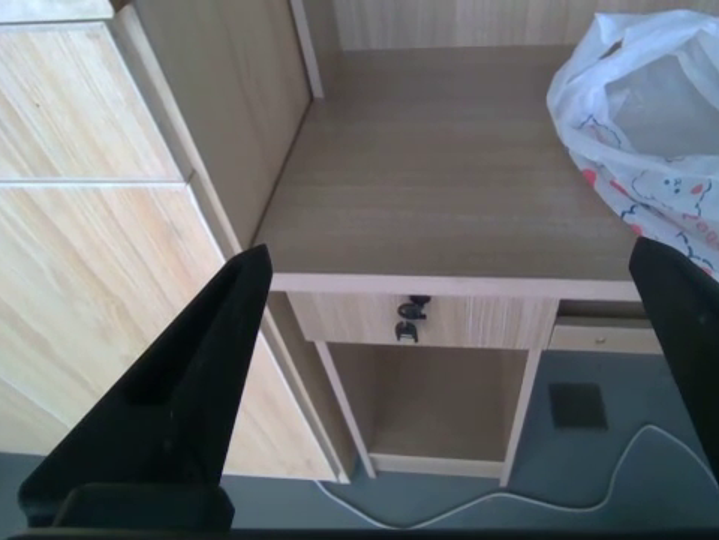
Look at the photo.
**Question:** How far apart, point to point, are the point at (390,104) and the point at (352,90) in cm? No need to be exact. Reply in plain English.
**Answer:** Roughly 6 cm.

**Question:** What distance separates the point at (226,80) from the point at (700,120) in cm? No need to be exact. Reply in plain English.
**Answer:** Close to 50 cm.

**Question:** Can you estimate how far the point at (301,174) is from the point at (289,63) in cm? No need to be exact. Reply in plain English.
**Answer:** Best guess: 13 cm.

**Question:** How much farther away does the point at (411,360) sit than the point at (390,104) in cm? No need to be exact. Reply in plain English.
**Answer:** The point at (411,360) is 35 cm farther back.

**Question:** ok so the point at (700,120) and the point at (226,80), which one is further away from the camera in this shot
Reply in plain English.
**Answer:** The point at (700,120) is more distant.

**Question:** What distance separates the point at (289,63) from the camera in cm? No need to be exact. Reply in plain English.
**Answer:** The camera is 58 cm from the point at (289,63).

**Question:** please estimate depth for the point at (301,174)
Use cm. No need to be exact. Reply in plain English.
**Answer:** Roughly 56 cm from the viewpoint.

